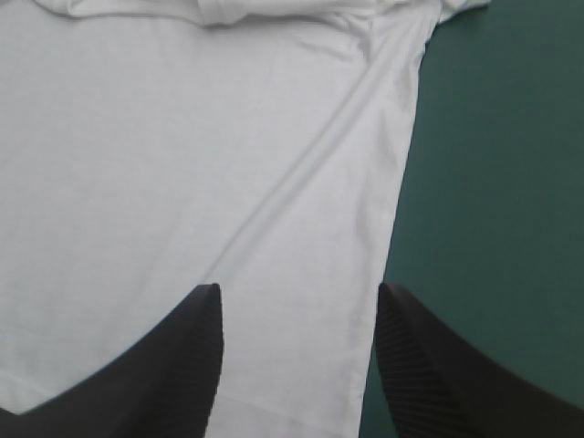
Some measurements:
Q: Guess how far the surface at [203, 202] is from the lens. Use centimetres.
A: 35.5 centimetres
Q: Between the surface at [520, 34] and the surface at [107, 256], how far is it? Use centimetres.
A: 40.3 centimetres
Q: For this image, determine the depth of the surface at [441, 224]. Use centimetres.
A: 33.5 centimetres
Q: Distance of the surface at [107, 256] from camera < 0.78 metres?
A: yes
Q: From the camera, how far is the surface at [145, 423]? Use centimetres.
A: 6.5 centimetres
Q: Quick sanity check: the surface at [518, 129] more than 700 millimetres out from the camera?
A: no
